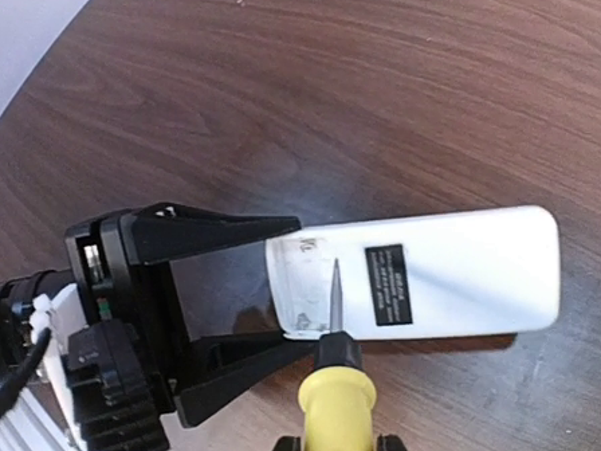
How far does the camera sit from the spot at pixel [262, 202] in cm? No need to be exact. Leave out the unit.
32
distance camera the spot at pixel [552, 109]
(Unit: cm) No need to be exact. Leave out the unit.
27
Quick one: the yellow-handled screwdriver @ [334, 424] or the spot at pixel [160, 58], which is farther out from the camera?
spot at pixel [160, 58]
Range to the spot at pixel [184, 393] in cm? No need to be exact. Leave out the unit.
19
